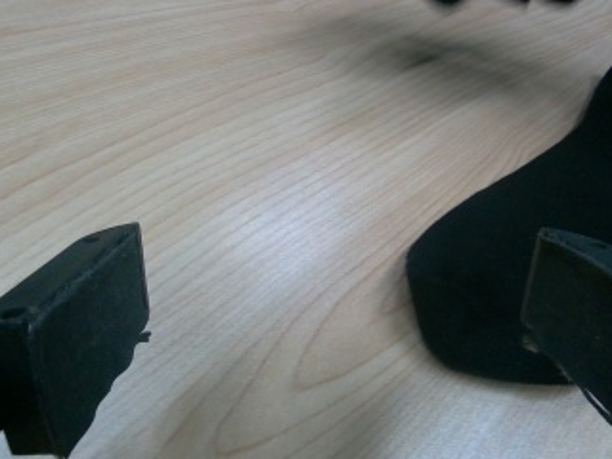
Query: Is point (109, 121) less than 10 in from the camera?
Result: Yep
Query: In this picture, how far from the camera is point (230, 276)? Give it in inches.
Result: 5.6 in
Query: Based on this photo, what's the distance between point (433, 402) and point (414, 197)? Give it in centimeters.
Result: 8.6 cm
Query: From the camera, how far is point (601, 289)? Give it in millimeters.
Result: 73 mm
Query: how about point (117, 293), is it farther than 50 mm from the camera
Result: Yep
